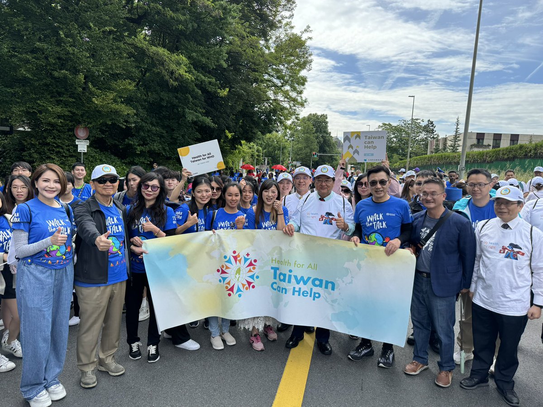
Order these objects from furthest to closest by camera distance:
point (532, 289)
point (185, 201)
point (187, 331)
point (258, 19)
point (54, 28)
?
1. point (258, 19)
2. point (54, 28)
3. point (185, 201)
4. point (187, 331)
5. point (532, 289)

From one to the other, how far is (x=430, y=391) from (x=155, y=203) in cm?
332

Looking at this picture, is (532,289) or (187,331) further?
(187,331)

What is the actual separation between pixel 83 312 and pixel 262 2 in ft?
82.5

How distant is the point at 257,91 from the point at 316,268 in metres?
20.3

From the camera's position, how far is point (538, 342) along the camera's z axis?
430 centimetres

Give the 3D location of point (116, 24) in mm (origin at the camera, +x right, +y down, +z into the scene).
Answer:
(-6889, -7998, 15117)

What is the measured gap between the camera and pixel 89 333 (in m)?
3.11

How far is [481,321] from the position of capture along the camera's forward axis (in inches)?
130

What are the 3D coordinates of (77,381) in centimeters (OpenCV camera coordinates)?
(-181, 167, 317)

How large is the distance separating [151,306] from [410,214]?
118 inches

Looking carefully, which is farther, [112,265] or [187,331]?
[187,331]

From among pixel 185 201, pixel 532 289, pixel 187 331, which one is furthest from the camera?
pixel 185 201

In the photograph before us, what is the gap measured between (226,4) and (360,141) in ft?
37.7

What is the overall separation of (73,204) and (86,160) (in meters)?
14.3

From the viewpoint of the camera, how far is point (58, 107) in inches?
520

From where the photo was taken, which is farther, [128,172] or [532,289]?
[128,172]

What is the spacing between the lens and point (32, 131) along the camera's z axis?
551 inches

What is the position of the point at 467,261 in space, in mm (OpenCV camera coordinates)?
(1897, 564, 3287)

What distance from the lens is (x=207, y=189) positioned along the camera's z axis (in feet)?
14.9

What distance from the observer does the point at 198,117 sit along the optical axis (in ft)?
59.5

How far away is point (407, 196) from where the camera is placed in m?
7.32

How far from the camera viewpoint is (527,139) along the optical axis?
2906 inches
